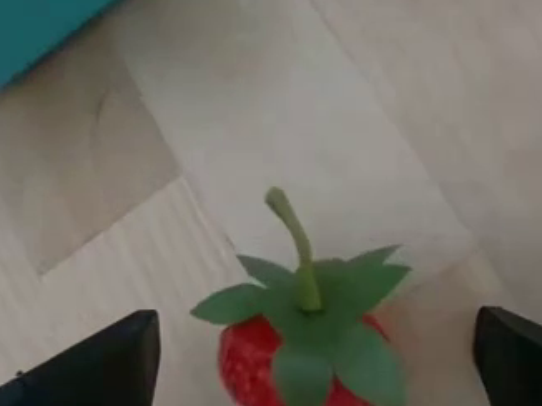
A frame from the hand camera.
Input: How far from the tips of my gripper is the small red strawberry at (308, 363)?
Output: Something like 2.1 cm.
